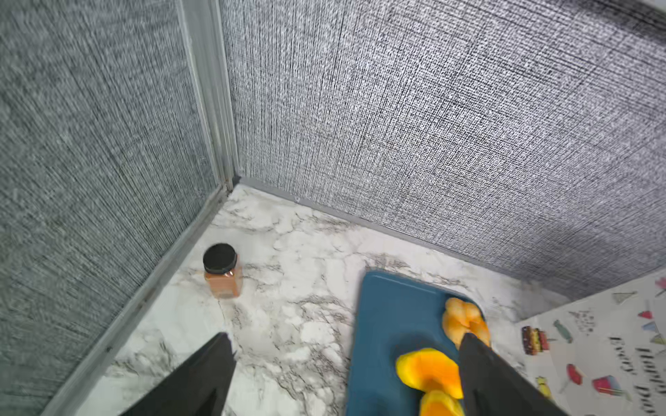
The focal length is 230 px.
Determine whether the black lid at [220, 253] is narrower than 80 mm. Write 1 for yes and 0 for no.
1
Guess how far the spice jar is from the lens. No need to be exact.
Looking through the camera, the spice jar is about 334 mm away.
